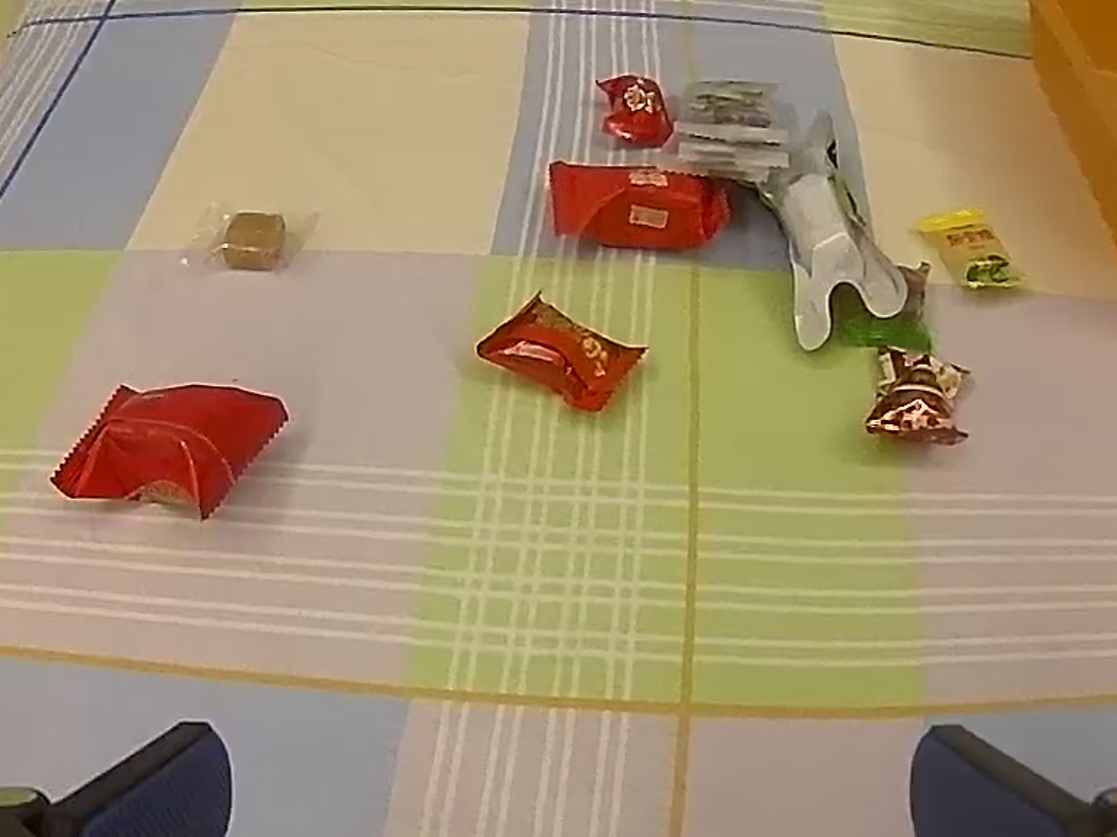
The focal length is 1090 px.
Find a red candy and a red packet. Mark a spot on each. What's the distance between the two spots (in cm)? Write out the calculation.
Red candy: at (158, 446), depth ≈ 31.7 cm
Red packet: at (652, 209), depth ≈ 39.1 cm
Offset across the image ≈ 17.9 cm
Depth offset = 39.1 - 31.7 = 7.4 cm
Total distance = √(offset across the image² + depth offset²) = √(17.9² + 7.4²) = 19.4 cm
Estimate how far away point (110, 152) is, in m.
0.441
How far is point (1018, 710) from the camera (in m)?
0.304
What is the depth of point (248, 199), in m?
0.423
